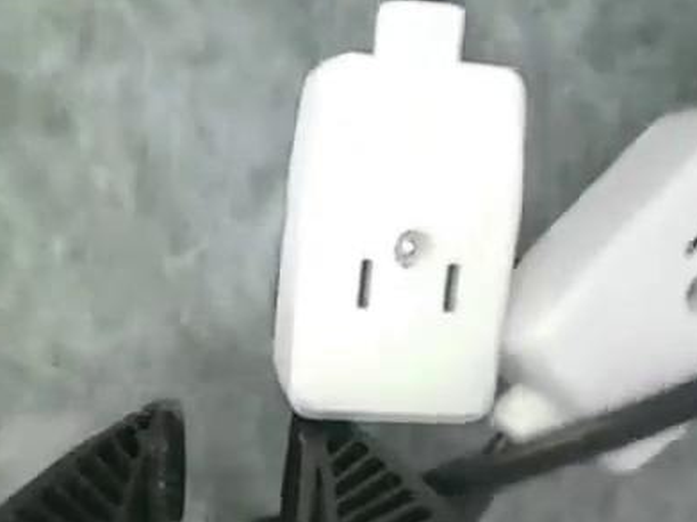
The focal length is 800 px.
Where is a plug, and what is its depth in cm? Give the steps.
Pixel: (405, 168)
Edges: (382, 419), (423, 2)
Apparent span = √((423 - 382)² + (419 - 2)²) = 419 px
Real span ≈ 6.0 cm
Distance = focal length × real span / apparent span = 800 × 6.0 / 419 = 11.5 cm
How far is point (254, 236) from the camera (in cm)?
12.8
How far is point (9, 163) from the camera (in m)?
0.121
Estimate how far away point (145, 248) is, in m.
0.126
